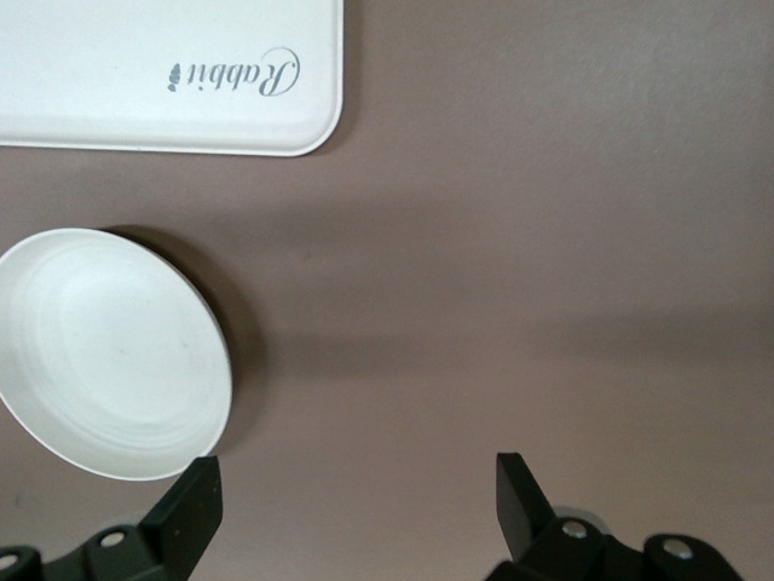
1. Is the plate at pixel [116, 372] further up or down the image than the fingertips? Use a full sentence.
The plate at pixel [116, 372] is further up in the image.
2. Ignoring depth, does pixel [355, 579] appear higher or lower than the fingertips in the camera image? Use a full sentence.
In the camera image, pixel [355, 579] appears lower than the fingertips.
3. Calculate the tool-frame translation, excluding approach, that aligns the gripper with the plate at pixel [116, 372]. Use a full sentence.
The sideways and vertical offset from the gripper's axis to the plate at pixel [116, 372] is 20.2 centimeters left and 2.6 centimeters down.
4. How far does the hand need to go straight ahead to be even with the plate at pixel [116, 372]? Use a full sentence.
The approach-axis offset between the TCP and the plate at pixel [116, 372] is 20.1 centimeters.
